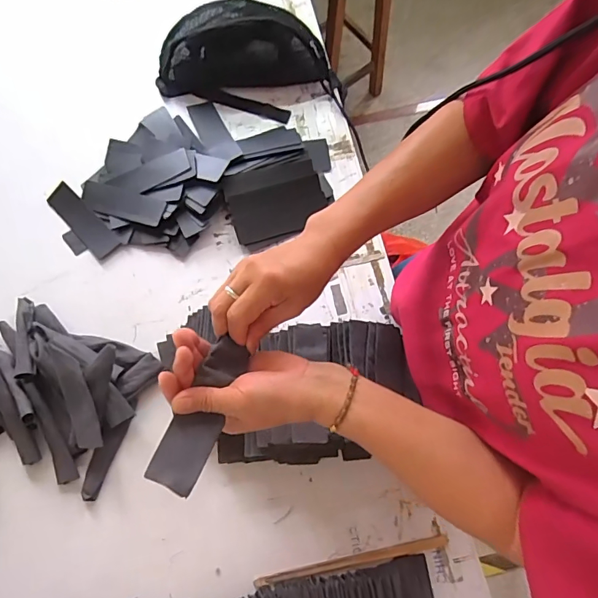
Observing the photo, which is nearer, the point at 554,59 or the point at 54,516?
the point at 554,59

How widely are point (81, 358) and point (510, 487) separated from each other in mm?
557

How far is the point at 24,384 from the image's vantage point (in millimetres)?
599

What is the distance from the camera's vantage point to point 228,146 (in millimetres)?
767

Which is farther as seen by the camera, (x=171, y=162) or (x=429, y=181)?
(x=171, y=162)

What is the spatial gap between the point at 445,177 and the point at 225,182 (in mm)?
397

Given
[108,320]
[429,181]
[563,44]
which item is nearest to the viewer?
[563,44]

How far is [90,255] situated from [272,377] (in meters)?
0.485

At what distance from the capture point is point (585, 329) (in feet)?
0.804

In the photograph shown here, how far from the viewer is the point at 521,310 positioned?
29.2cm

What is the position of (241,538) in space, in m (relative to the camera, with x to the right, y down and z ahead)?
(-0.081, 0.339, 0.580)

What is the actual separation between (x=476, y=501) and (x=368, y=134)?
5.082 feet

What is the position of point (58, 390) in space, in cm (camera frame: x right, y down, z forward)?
(-34.2, 13.1, 60.0)

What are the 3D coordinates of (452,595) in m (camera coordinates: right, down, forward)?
(0.210, 0.405, 0.558)

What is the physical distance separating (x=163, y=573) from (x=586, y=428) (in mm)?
565

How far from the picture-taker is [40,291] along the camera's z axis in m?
0.694

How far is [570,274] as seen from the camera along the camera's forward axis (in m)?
0.265

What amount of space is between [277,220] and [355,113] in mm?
1211

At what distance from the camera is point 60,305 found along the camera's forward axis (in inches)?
26.90

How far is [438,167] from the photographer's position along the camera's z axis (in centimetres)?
41.8

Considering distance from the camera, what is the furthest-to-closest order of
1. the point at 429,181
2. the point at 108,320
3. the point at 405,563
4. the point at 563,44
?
the point at 108,320, the point at 405,563, the point at 429,181, the point at 563,44

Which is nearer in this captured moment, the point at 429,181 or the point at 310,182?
the point at 429,181

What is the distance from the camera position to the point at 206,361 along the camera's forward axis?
386mm
